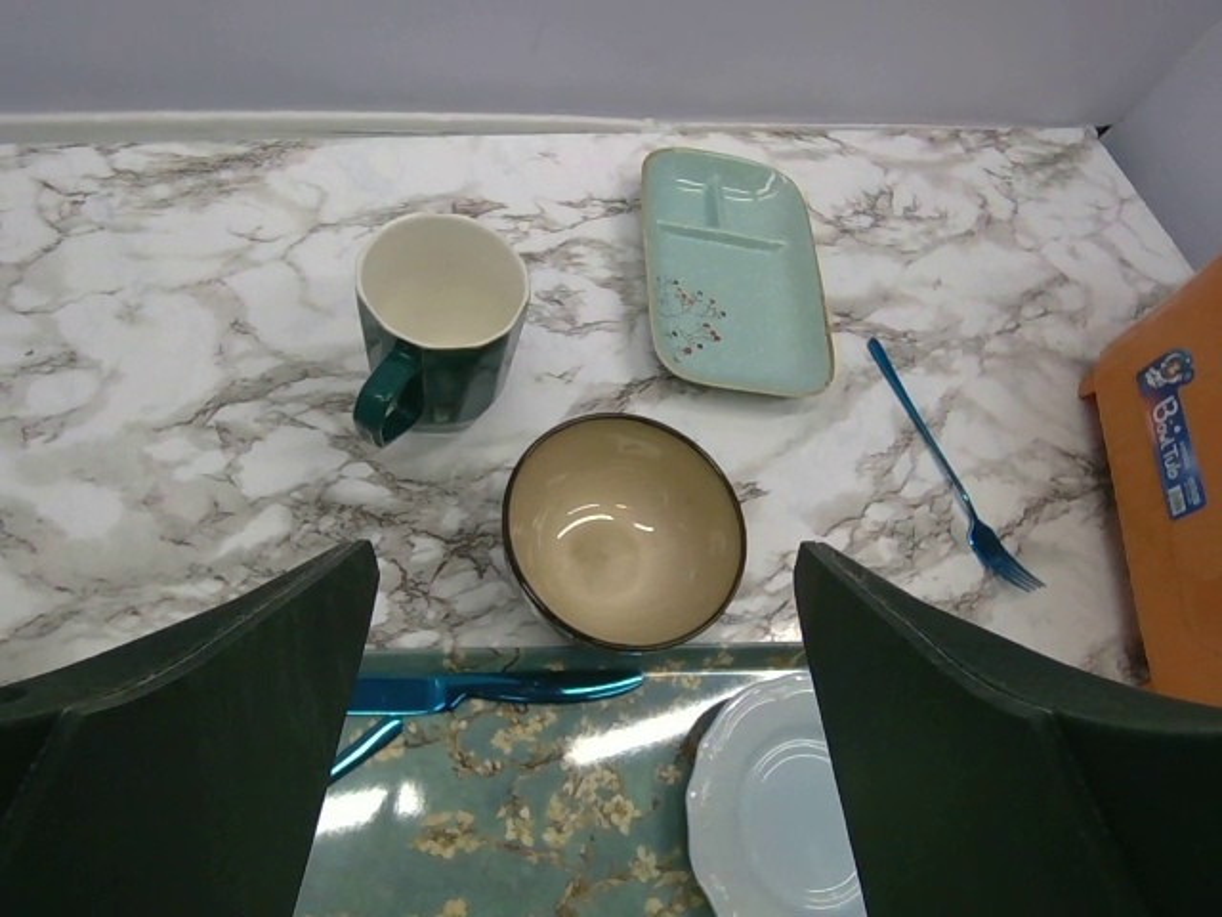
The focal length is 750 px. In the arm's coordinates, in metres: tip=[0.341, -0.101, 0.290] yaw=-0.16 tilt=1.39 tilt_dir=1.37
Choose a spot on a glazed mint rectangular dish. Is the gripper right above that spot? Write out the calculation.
Glazed mint rectangular dish: pixel (739, 323)
Spot straight below the gripper: (476, 754)
Offset right in the image: about 0.161 m
Offset up in the image: about 0.298 m
Image right, in the arm's axes = (cos(yaw), sin(yaw)) = (cos(-0.16), sin(-0.16)) = (0.987, -0.159)
Image up, in the arm's axes = (-sin(yaw), cos(yaw)) = (0.159, 0.987)
Move = offset right * image right + offset up * image up = 0.161 * (0.987, -0.159) + 0.298 * (0.159, 0.987) = (0.206, 0.269) m
Goal = tip + move = (0.341, -0.101) + (0.206, 0.269) = (0.547, 0.168) m
Length of the move = sqrt(0.206^2 + 0.269^2) = 0.339 m
Lined up (within 0.02 m)? 0.339 >= 0.02, so no
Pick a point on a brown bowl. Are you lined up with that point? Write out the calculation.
Brown bowl: pixel (625, 533)
Spot straight below the gripper: (476, 754)
Offset right in the image: about 0.074 m
Offset up in the image: about 0.123 m
Image right, in the arm's axes = (cos(yaw), sin(yaw)) = (cos(-0.16), sin(-0.16)) = (0.987, -0.159)
Image up, in the arm's axes = (-sin(yaw), cos(yaw)) = (0.159, 0.987)
Move = offset right * image right + offset up * image up = 0.074 * (0.987, -0.159) + 0.123 * (0.159, 0.987) = (0.093, 0.110) m
Goal = tip + move = (0.341, -0.101) + (0.093, 0.110) = (0.434, 0.009) m
Length of the move = sqrt(0.093^2 + 0.110^2) = 0.144 m
Lined up (within 0.02 m)? 0.144 >= 0.02, so no
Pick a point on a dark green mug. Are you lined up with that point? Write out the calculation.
Dark green mug: pixel (443, 287)
Spot straight below the gripper: (476, 754)
Offset right in the image: about -0.043 m
Offset up in the image: about 0.211 m
Image right, in the arm's axes = (cos(yaw), sin(yaw)) = (cos(-0.16), sin(-0.16)) = (0.987, -0.159)
Image up, in the arm's axes = (-sin(yaw), cos(yaw)) = (0.159, 0.987)
Move = offset right * image right + offset up * image up = -0.043 * (0.987, -0.159) + 0.211 * (0.159, 0.987) = (-0.009, 0.215) m
Goal = tip + move = (0.341, -0.101) + (-0.009, 0.215) = (0.332, 0.114) m
Length of the move = sqrt((-0.009)^2 + 0.215^2) = 0.215 m
Lined up (within 0.02 m)? 0.215 >= 0.02, so no
